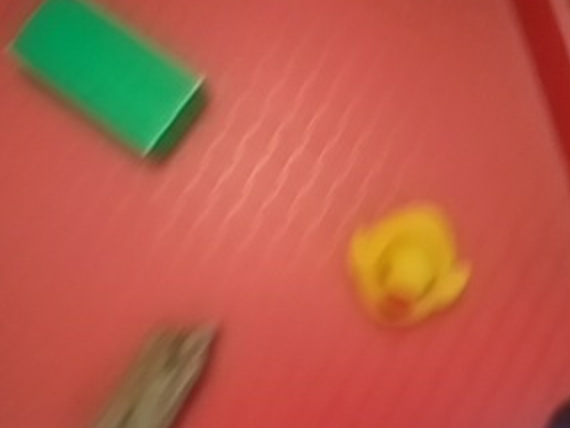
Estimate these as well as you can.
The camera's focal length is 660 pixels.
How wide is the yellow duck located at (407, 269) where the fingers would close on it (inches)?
1.3
